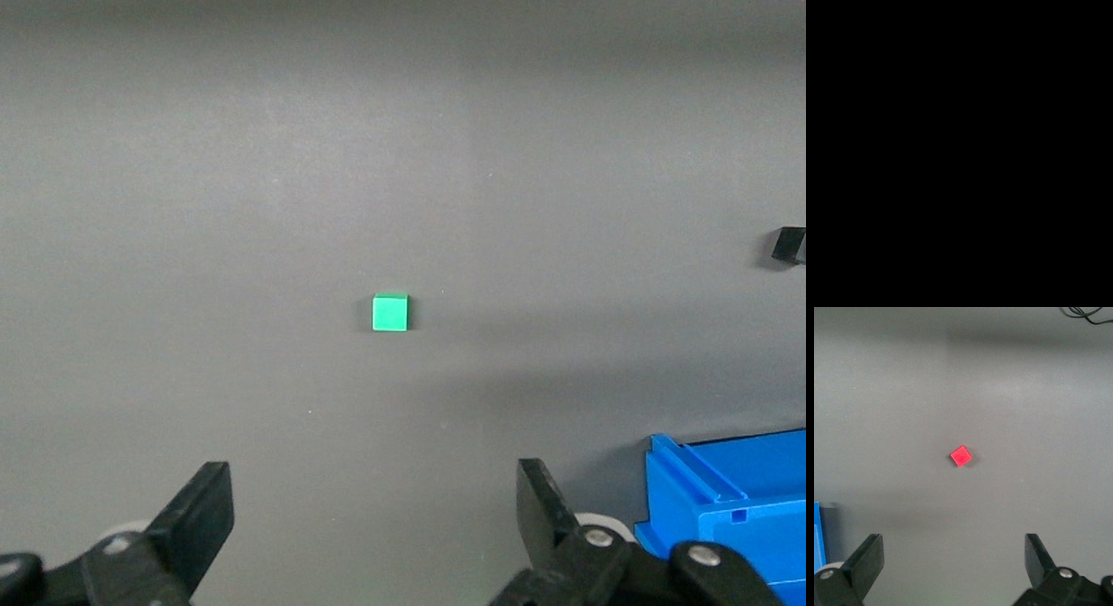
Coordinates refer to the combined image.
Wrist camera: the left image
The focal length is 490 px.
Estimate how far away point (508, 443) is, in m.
0.586
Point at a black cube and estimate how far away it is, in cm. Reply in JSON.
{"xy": [787, 245], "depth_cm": 52.8}
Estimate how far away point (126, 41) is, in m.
0.511
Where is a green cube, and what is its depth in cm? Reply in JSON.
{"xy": [392, 313], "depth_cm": 54.3}
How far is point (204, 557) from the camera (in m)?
0.131
